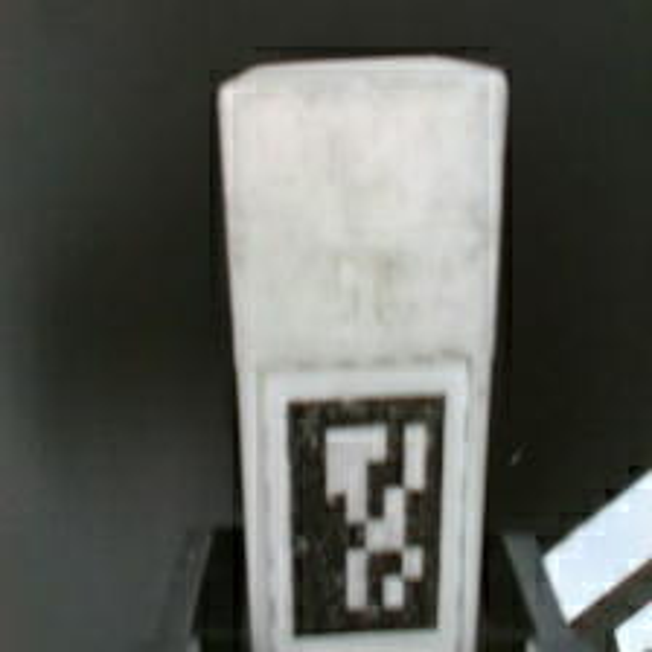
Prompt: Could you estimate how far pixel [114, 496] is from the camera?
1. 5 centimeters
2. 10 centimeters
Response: 2

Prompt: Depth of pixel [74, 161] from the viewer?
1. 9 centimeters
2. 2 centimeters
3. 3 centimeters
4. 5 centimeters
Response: 1

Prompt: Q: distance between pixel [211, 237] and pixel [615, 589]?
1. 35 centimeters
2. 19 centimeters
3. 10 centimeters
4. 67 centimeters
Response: 3

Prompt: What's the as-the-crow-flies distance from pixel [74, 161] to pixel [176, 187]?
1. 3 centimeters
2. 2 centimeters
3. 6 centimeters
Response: 2

